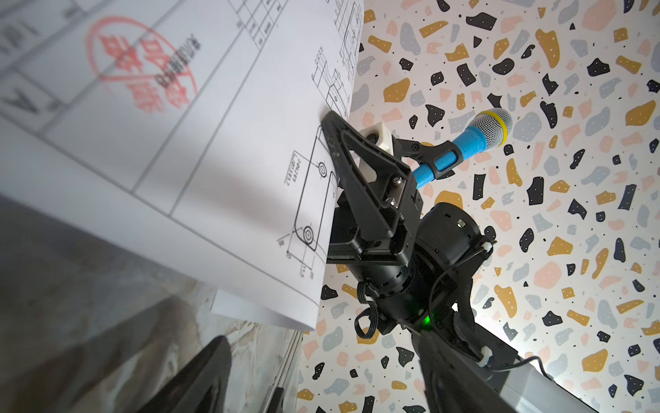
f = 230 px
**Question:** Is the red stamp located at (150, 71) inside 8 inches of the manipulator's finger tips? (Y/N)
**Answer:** Y.

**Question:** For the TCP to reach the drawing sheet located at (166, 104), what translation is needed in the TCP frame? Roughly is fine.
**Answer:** 2 inches to the left, 3 inches up, 0 inches forward.

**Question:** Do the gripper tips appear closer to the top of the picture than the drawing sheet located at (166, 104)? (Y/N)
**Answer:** N.

